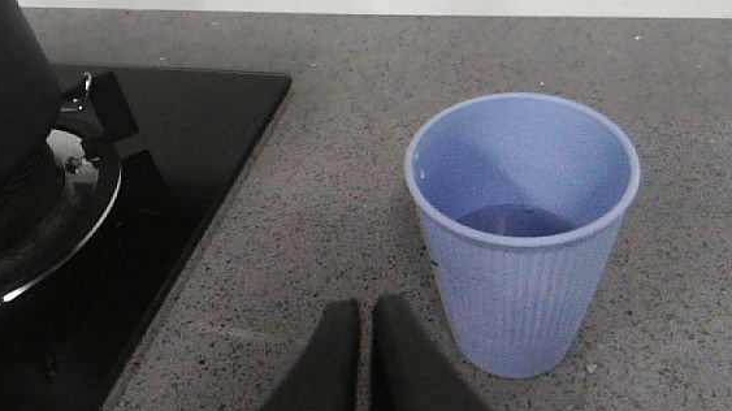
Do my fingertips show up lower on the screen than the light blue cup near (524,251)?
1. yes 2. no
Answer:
1
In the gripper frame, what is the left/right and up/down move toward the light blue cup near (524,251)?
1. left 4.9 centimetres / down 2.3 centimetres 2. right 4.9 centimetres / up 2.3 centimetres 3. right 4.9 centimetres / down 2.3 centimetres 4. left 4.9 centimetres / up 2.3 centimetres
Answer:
3
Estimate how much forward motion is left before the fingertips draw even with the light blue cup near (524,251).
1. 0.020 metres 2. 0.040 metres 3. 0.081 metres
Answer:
3
